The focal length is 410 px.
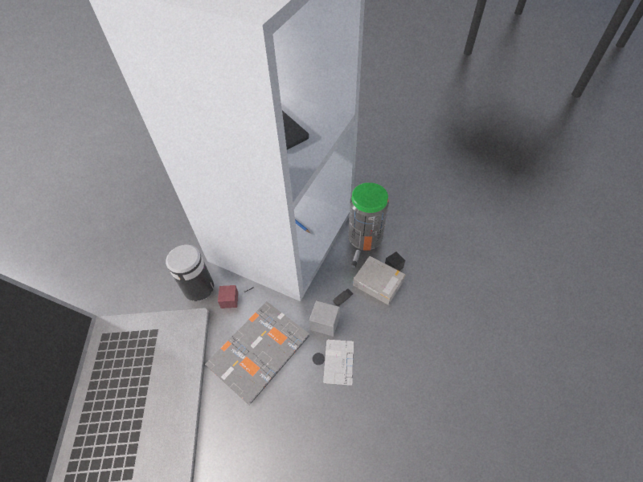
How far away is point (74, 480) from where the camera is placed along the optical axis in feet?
2.175

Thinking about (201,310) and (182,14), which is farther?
(201,310)

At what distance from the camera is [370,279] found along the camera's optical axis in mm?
856

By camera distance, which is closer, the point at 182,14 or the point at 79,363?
the point at 182,14

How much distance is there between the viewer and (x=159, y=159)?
1133 millimetres

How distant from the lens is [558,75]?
1329 mm

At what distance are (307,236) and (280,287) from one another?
0.149 metres

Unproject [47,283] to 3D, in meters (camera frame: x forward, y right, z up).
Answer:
(0.902, -0.607, -0.094)

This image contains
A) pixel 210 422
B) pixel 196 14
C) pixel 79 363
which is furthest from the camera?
pixel 79 363

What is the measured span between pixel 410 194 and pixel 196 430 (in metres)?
0.708

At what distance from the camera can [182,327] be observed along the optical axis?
32.24 inches

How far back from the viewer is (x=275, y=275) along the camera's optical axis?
2.686 ft

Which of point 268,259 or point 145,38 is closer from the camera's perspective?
point 145,38

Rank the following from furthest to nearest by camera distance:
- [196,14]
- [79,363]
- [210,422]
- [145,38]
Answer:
[79,363] > [210,422] > [145,38] > [196,14]

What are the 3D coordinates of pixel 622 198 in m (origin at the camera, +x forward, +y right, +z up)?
(1.008, 0.746, 0.105)

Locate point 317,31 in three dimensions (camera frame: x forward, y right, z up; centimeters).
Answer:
(66.8, -0.7, 34.4)

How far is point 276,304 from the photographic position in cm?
85.7

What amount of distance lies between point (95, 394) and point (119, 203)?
48.9 centimetres

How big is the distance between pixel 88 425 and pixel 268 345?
1.110 feet

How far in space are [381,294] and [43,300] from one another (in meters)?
0.639

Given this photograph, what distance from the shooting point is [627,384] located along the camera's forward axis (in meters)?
0.744

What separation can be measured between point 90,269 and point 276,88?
2.290 feet

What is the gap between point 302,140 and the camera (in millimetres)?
712
